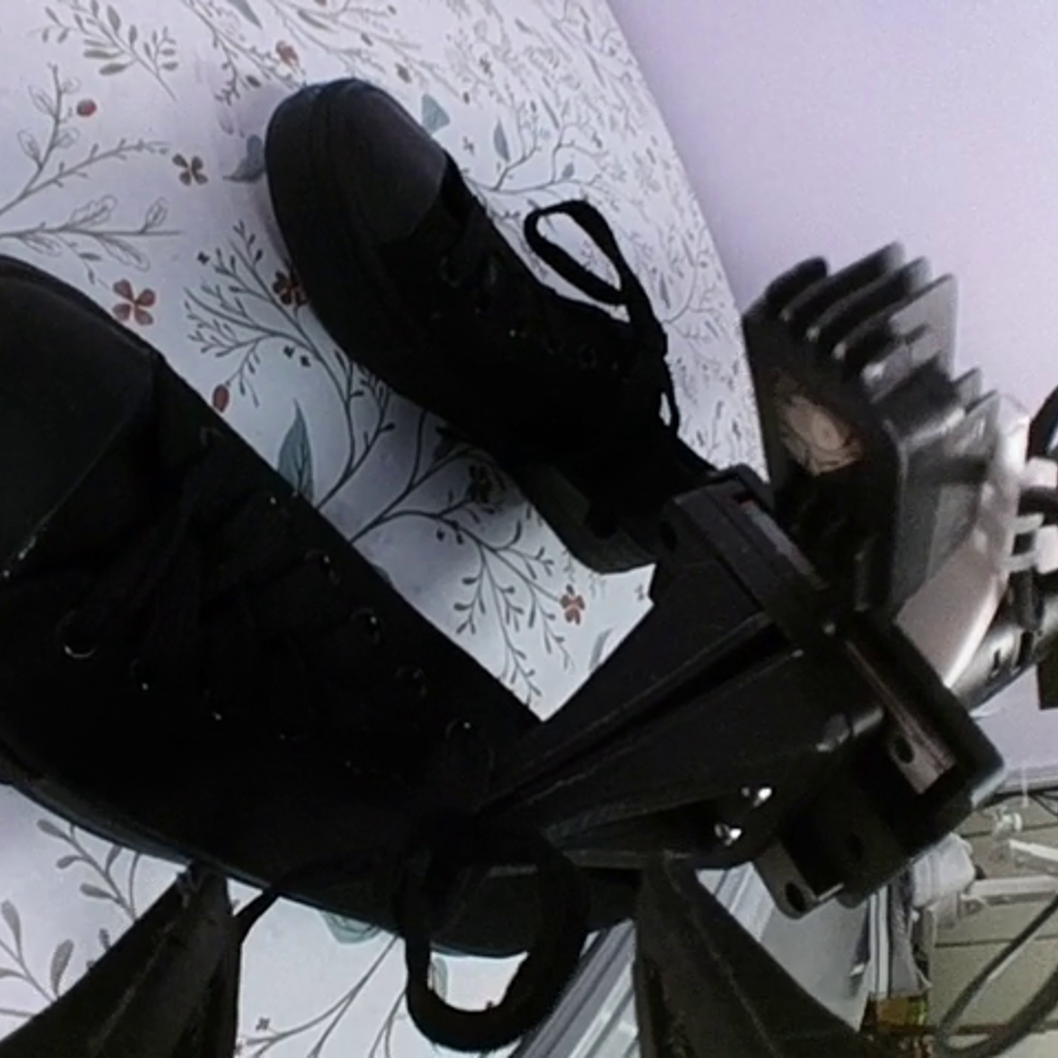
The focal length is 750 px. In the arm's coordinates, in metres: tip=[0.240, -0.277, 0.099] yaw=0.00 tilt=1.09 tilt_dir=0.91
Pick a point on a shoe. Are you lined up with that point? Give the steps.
Shoe: pixel (93, 585)
Going straight down, the gripper lands at: (183, 851)
Offset right in the image ~ -0.029 m
Offset up in the image ~ 0.047 m
Image right, in the arm's axes = (cos(yaw), sin(yaw)) = (cos(0.00), sin(0.00)) = (1.000, 0.000)
Image up, in the arm's axes = (-sin(yaw), cos(yaw)) = (0.000, 1.000)
Move = offset right * image right + offset up * image up = -0.029 * (1.000, 0.000) + 0.047 * (0.000, 1.000) = (-0.029, 0.047) m
Target = tip + move = (0.240, -0.277) + (-0.029, 0.047) = (0.211, -0.230) m
Length of the move = sqrt((-0.029)**2 + 0.047**2) = 0.055 m
Lined up (within 0.02 m)? 0.055 >= 0.02, so no
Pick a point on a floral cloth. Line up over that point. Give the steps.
Floral cloth: pixel (78, 137)
Going straight down, the gripper lands at: (183, 851)
Offset right in the image ~ -0.045 m
Offset up in the image ~ 0.177 m
Image right, in the arm's axes = (cos(yaw), sin(yaw)) = (cos(0.00), sin(0.00)) = (1.000, 0.000)
Image up, in the arm's axes = (-sin(yaw), cos(yaw)) = (0.000, 1.000)
Move = offset right * image right + offset up * image up = -0.045 * (1.000, 0.000) + 0.177 * (0.000, 1.000) = (-0.045, 0.177) m
Target = tip + move = (0.240, -0.277) + (-0.045, 0.177) = (0.195, -0.100) m
Length of the move = sqrt((-0.045)**2 + 0.177**2) = 0.183 m
Lined up already (within 0.02 m)? 0.183 >= 0.02, so no
